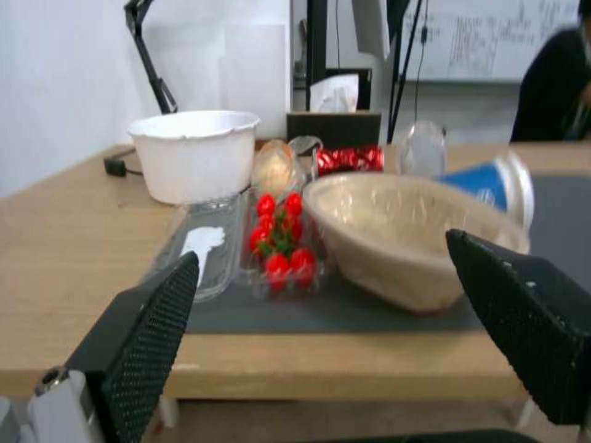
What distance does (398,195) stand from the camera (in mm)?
342

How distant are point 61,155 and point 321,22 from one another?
32.94 inches

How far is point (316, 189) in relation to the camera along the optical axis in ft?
1.104

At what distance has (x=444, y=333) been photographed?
25.4 cm

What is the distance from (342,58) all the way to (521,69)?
1466mm

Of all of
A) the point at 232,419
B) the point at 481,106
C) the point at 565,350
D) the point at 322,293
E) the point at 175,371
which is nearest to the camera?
the point at 565,350

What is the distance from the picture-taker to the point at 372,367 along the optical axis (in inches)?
9.01

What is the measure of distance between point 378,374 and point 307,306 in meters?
0.084

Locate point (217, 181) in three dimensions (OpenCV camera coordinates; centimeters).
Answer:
(-12.7, -5.6, 48.2)

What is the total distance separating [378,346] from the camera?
24.5cm

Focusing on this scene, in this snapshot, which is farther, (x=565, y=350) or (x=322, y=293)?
(x=322, y=293)

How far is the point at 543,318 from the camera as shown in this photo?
7.2cm

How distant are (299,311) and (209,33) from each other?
2.172 ft

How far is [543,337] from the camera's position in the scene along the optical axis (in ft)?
0.237

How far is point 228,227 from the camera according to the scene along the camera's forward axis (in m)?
0.397

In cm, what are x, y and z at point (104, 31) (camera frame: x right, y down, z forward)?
(-48.0, -37.2, 73.5)

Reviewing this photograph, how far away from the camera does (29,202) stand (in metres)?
0.510

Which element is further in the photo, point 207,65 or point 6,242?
point 207,65

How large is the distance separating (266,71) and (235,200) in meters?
0.359

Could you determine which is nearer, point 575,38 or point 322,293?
point 322,293

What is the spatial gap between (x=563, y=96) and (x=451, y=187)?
5.880 feet

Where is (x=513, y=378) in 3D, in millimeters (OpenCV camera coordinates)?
(162, 84, 222)

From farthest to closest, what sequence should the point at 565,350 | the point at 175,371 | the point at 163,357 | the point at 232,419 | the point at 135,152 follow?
the point at 232,419 → the point at 135,152 → the point at 175,371 → the point at 163,357 → the point at 565,350
